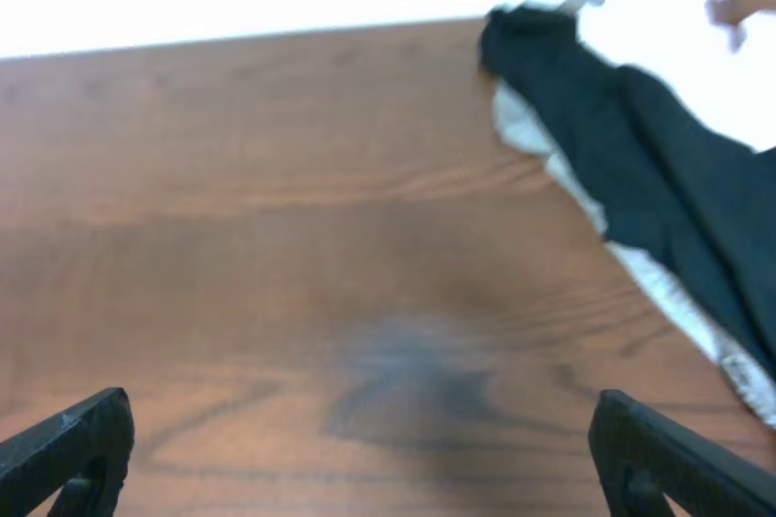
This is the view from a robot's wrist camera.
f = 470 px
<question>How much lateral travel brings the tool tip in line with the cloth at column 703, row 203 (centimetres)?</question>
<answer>27.1 cm to the right</answer>
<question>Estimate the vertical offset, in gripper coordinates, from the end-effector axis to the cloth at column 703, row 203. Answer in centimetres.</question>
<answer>4.2 cm down</answer>
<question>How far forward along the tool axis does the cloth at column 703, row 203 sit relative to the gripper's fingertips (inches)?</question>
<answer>about 11.1 in</answer>
